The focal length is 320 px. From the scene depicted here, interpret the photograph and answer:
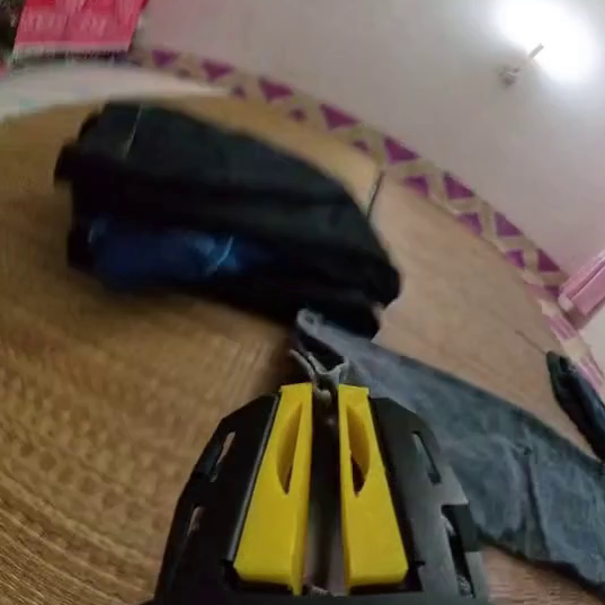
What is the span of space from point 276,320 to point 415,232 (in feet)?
2.211

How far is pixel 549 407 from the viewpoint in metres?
0.474

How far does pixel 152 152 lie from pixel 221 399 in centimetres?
23.3

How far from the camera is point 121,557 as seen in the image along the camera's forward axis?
0.375 ft

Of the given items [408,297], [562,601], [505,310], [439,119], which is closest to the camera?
[562,601]

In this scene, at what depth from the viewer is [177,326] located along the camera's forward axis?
25.8cm

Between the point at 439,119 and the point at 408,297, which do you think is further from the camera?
the point at 439,119

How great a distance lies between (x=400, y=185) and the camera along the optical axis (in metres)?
1.437

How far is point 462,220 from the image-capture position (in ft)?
5.373

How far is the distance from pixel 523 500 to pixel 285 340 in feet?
1.096

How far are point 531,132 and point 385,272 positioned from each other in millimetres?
1698

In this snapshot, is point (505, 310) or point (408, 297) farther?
point (505, 310)

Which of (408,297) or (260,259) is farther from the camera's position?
(408,297)

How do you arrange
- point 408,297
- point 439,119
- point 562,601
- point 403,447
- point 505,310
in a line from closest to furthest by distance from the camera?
point 403,447
point 562,601
point 408,297
point 505,310
point 439,119

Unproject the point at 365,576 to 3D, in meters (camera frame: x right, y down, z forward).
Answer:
(0.012, 0.055, 0.047)

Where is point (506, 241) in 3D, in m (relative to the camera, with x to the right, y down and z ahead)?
(1.153, -0.411, 1.619)

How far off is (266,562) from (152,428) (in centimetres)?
16.0

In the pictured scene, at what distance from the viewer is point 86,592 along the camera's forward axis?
0.302 ft

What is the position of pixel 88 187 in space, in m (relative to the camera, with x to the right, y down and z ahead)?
(-0.182, -0.108, 0.237)

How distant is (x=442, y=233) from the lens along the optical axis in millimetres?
1059

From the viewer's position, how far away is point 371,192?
97.8 cm

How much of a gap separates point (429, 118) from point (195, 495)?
184.6 centimetres

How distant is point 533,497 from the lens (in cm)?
26.8
